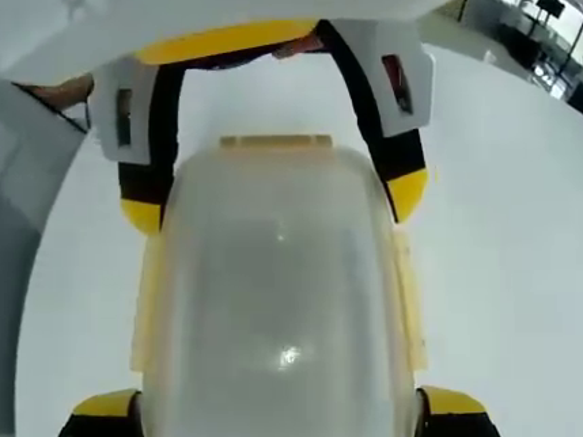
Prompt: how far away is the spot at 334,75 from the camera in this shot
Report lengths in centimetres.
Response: 33.3 centimetres

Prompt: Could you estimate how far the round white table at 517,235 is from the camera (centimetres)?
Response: 21.8 centimetres

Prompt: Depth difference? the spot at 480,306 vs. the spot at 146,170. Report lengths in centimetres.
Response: 7.9 centimetres

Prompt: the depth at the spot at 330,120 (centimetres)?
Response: 27.9 centimetres

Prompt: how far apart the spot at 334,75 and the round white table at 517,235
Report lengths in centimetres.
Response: 27.8 centimetres

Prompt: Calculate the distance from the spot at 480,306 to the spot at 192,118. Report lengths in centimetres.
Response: 31.7 centimetres

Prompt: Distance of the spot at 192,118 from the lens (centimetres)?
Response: 27.8 centimetres

